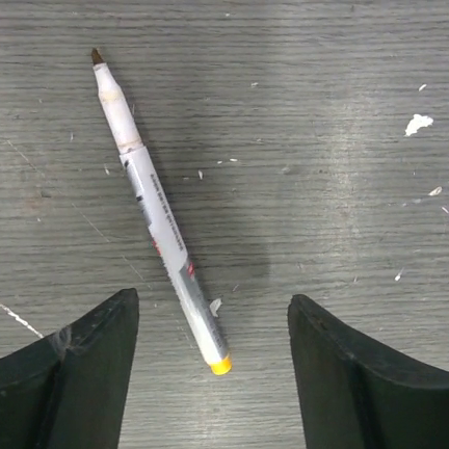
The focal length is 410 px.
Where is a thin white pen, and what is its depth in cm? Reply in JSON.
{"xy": [135, 158], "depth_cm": 14.4}
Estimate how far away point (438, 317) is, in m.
0.18
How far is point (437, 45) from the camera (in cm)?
14.0
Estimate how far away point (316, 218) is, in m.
0.16
